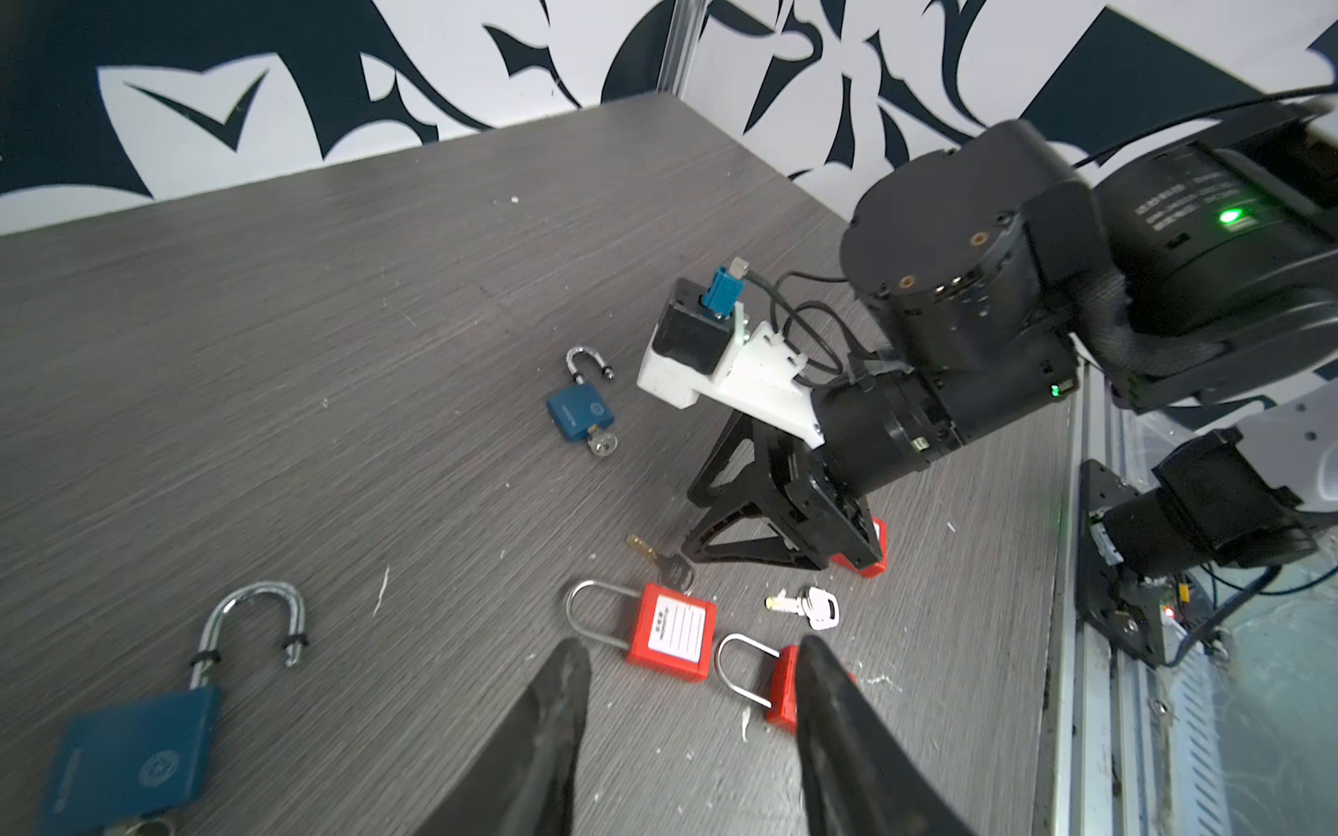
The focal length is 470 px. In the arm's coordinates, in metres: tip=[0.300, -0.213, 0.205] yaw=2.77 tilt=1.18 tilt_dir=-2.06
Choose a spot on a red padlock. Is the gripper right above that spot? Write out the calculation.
Red padlock: pixel (676, 619)
Spot straight below the gripper: (577, 762)
Gap right in the image ≈ 0.047 m
Gap up in the image ≈ 0.062 m
Image right, in the arm's axes = (cos(yaw), sin(yaw)) = (cos(2.77), sin(2.77)) = (-0.932, 0.363)
Image up, in the arm's axes = (-sin(yaw), cos(yaw)) = (-0.363, -0.932)
Move = gap right × image right + gap up × image up = 0.047 × (-0.932, 0.363) + 0.062 × (-0.363, -0.932) = (-0.066, -0.041) m
Target = tip + move = (0.300, -0.213) + (-0.066, -0.041) = (0.234, -0.254) m
Distance to move = √((-0.066)² + (-0.041)²) = 0.078 m
Lined up (within 0.02 m)? 0.078 ≥ 0.02, so no
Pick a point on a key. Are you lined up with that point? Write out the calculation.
Key: pixel (676, 570)
Spot straight below the gripper: (577, 762)
Gap right in the image ≈ 0.051 m
Gap up in the image ≈ 0.097 m
Image right, in the arm's axes = (cos(yaw), sin(yaw)) = (cos(2.77), sin(2.77)) = (-0.932, 0.363)
Image up, in the arm's axes = (-sin(yaw), cos(yaw)) = (-0.363, -0.932)
Move = gap right × image right + gap up × image up = 0.051 × (-0.932, 0.363) + 0.097 × (-0.363, -0.932) = (-0.083, -0.072) m
Target = tip + move = (0.300, -0.213) + (-0.083, -0.072) = (0.217, -0.285) m
Distance to move = √((-0.083)² + (-0.072)²) = 0.110 m
Lined up (within 0.02 m)? 0.110 ≥ 0.02, so no
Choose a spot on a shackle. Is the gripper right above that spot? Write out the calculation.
Shackle: pixel (267, 587)
Spot straight below the gripper: (577, 762)
Gap right in the image ≈ -0.163 m
Gap up in the image ≈ 0.063 m
Image right, in the arm's axes = (cos(yaw), sin(yaw)) = (cos(2.77), sin(2.77)) = (-0.932, 0.363)
Image up, in the arm's axes = (-sin(yaw), cos(yaw)) = (-0.363, -0.932)
Move = gap right × image right + gap up × image up = -0.163 × (-0.932, 0.363) + 0.063 × (-0.363, -0.932) = (0.129, -0.118) m
Target = tip + move = (0.300, -0.213) + (0.129, -0.118) = (0.429, -0.331) m
Distance to move = √(0.129² + (-0.118)²) = 0.175 m
Lined up (within 0.02 m)? 0.175 ≥ 0.02, so no
